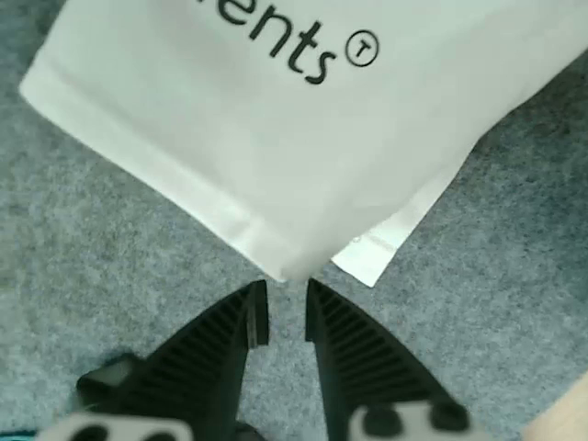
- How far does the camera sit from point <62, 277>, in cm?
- 18.0 cm
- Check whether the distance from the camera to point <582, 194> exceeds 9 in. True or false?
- False
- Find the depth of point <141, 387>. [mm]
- 85 mm
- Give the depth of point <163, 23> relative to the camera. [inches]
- 5.5 in
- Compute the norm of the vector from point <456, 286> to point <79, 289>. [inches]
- 6.7 in
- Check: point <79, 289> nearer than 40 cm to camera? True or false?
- True
